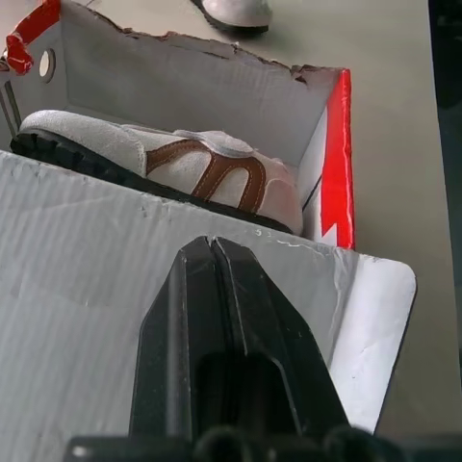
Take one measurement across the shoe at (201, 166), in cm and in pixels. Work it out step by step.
Actual size ≈ 12.8 cm
Endpoints: (27, 117), (297, 194)
Size in pixels = √((297 − 27)² + (194 − 117)²) = 281 px
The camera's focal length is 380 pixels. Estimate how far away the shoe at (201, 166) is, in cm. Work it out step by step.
Depth = focal length × actual size / size in pixels = 380 × 12.8 / 281 = 17.3 cm
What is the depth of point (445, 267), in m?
0.238
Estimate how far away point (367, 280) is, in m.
0.116
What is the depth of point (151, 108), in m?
0.254
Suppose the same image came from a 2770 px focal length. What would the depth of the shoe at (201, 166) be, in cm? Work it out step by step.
Depth = focal length × actual size / size in pixels = 2770 × 12.8 / 281 = 126.2 cm
